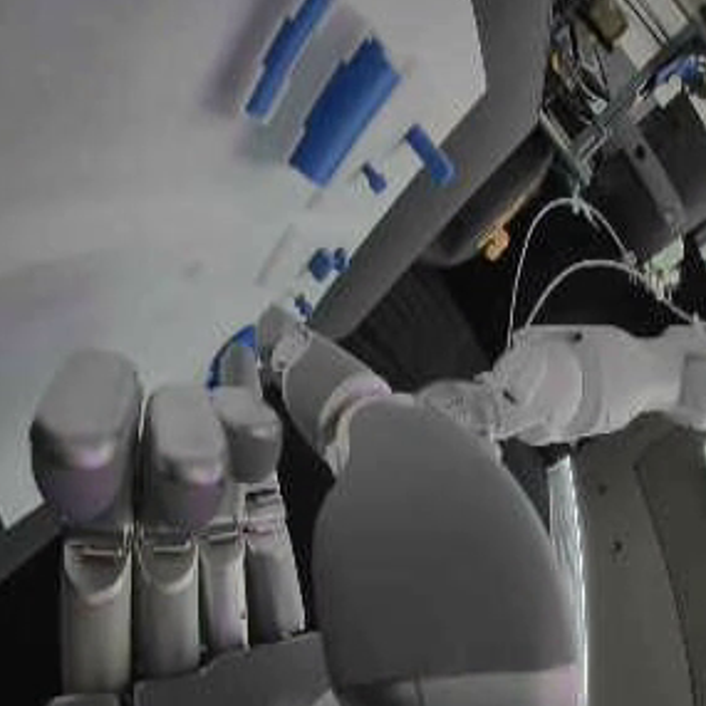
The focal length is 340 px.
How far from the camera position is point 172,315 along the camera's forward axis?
19.8 centimetres

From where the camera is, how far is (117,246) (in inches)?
4.95

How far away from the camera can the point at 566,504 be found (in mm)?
2631

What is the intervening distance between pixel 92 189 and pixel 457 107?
1.002ft

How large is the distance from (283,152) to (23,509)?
278mm

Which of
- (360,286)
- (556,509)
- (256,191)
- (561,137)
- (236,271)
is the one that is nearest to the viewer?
(256,191)

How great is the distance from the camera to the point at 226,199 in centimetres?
16.7

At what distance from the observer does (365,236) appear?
15.05 inches

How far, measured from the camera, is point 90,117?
0.265ft

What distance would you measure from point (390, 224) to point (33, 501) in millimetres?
467

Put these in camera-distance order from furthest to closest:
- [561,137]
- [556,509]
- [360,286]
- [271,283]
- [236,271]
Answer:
[556,509]
[561,137]
[360,286]
[271,283]
[236,271]

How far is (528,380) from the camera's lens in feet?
1.180

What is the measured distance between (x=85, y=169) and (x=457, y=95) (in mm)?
287

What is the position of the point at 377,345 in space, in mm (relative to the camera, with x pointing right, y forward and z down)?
(120, 1607, -29)

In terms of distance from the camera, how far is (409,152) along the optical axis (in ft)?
0.951

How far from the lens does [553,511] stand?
2.730 m

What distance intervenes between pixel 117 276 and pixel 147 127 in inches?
2.53

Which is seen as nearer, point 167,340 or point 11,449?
point 11,449

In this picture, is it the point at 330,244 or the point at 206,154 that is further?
the point at 330,244

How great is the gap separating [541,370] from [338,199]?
10.72 inches

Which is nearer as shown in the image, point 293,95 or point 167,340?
point 293,95

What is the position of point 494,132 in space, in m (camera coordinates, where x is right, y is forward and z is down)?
(0.204, 0.436, -0.258)

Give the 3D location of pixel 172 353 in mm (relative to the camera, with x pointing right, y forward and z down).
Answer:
(-136, 230, -4)
